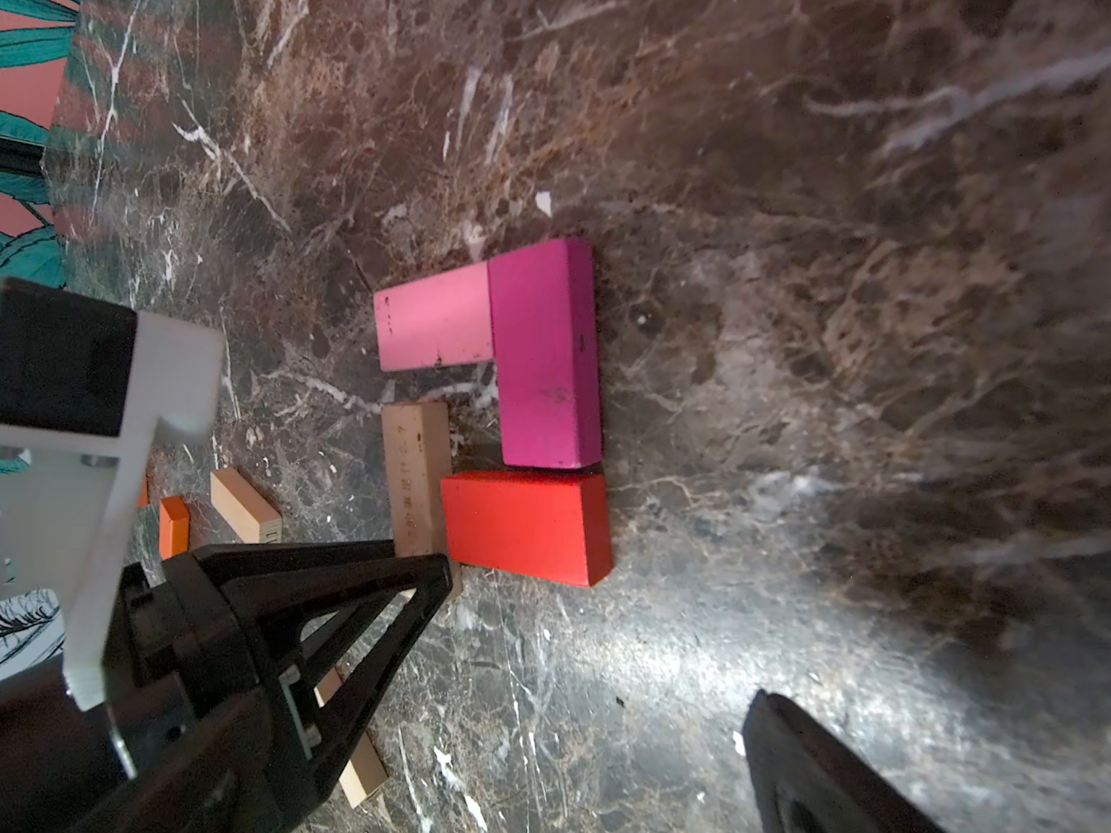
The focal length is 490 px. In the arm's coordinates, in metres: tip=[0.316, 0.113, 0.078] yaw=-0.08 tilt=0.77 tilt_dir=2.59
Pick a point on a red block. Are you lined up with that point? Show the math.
Red block: pixel (525, 522)
Where the gripper would land, going straight down: (653, 596)
Gap right in the picture ≈ -0.036 m
Gap up in the picture ≈ 0.017 m
Picture right, in the arm's axes = (cos(yaw), sin(yaw)) = (cos(-0.08), sin(-0.08)) = (0.997, -0.080)
Picture up, in the arm's axes = (-sin(yaw), cos(yaw)) = (0.080, 0.997)
Move = gap right * picture right + gap up * picture up = -0.036 * (0.997, -0.080) + 0.017 * (0.080, 0.997) = (-0.035, 0.020) m
Target = tip + move = (0.316, 0.113) + (-0.035, 0.020) = (0.281, 0.133) m
Length of the move = sqrt((-0.035)^2 + 0.020^2) = 0.040 m
Lined up (within 0.02 m)? 0.040 >= 0.02, so no
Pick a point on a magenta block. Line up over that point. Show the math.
Magenta block: pixel (543, 276)
Where the gripper would land, going straight down: (653, 596)
Gap right in the picture ≈ -0.028 m
Gap up in the picture ≈ 0.087 m
Picture right, in the arm's axes = (cos(yaw), sin(yaw)) = (cos(-0.08), sin(-0.08)) = (0.997, -0.080)
Picture up, in the arm's axes = (-sin(yaw), cos(yaw)) = (0.080, 0.997)
Move = gap right * picture right + gap up * picture up = -0.028 * (0.997, -0.080) + 0.087 * (0.080, 0.997) = (-0.021, 0.089) m
Target = tip + move = (0.316, 0.113) + (-0.021, 0.089) = (0.295, 0.202) m
Length of the move = sqrt((-0.021)^2 + 0.089^2) = 0.091 m
Already lined up (within 0.02 m)? 0.091 >= 0.02, so no
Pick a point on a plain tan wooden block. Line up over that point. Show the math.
Plain tan wooden block: pixel (236, 498)
Where the gripper would land, going straight down: (653, 596)
Gap right in the picture ≈ -0.275 m
Gap up in the picture ≈ -0.016 m (as if seen from straight overhead; perspective puts the point's pixel above the landing spot)
Picture right, in the arm's axes = (cos(yaw), sin(yaw)) = (cos(-0.08), sin(-0.08)) = (0.997, -0.080)
Picture up, in the arm's axes = (-sin(yaw), cos(yaw)) = (0.080, 0.997)
Move = gap right * picture right + gap up * picture up = -0.275 * (0.997, -0.080) + (-0.016) * (0.080, 0.997) = (-0.275, 0.006) m
Target = tip + move = (0.316, 0.113) + (-0.275, 0.006) = (0.041, 0.119) m
Length of the move = sqrt((-0.275)^2 + 0.006^2) = 0.275 m
Already lined up (within 0.02 m)? 0.275 >= 0.02, so no
